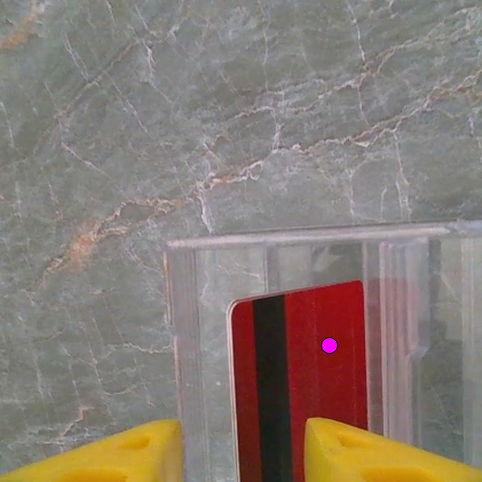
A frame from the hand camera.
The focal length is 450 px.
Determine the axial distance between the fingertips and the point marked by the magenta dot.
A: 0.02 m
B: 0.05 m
A: 0.02 m
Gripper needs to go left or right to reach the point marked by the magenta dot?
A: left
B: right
B: right
